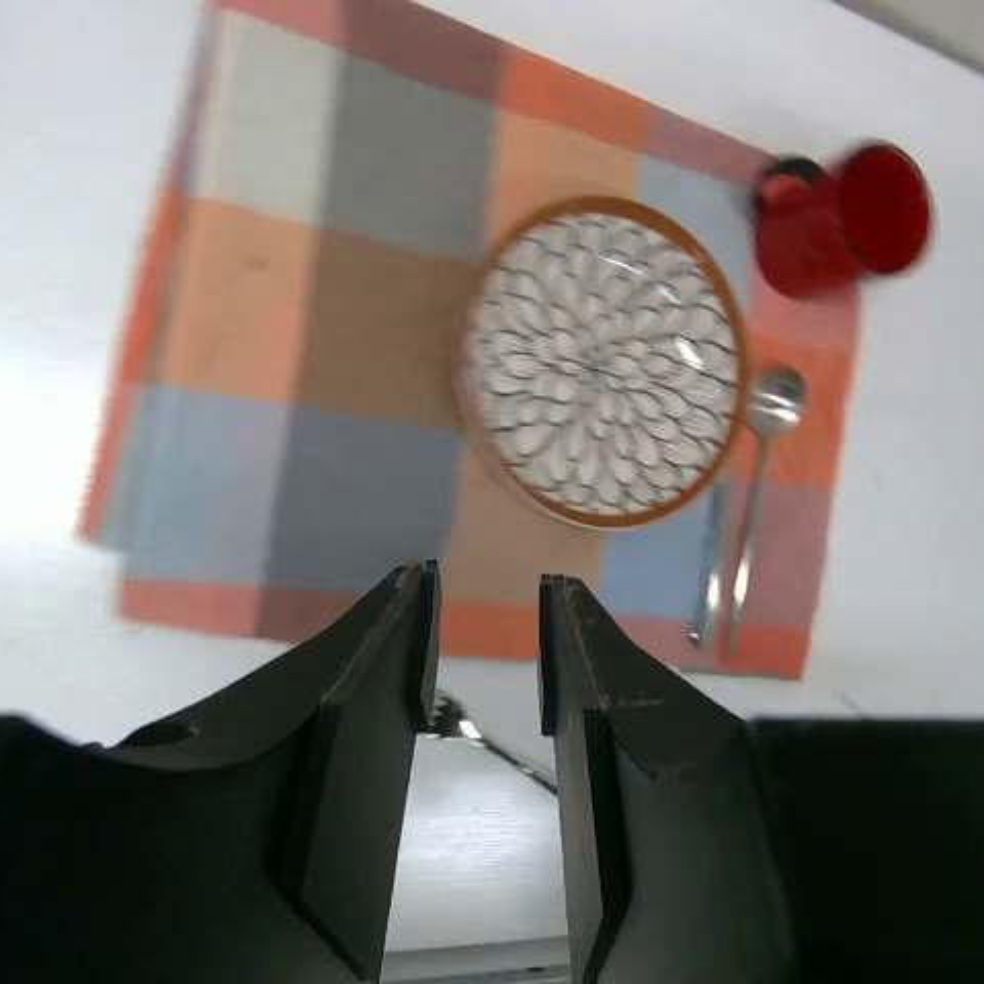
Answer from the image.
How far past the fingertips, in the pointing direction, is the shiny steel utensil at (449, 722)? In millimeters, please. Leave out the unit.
125
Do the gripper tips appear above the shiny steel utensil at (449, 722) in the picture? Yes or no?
Yes.
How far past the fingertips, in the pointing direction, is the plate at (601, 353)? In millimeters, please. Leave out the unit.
324
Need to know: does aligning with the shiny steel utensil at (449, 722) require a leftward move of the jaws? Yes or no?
Yes.
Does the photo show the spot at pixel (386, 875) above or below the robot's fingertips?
Below.
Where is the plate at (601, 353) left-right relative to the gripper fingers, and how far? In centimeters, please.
right 5.8
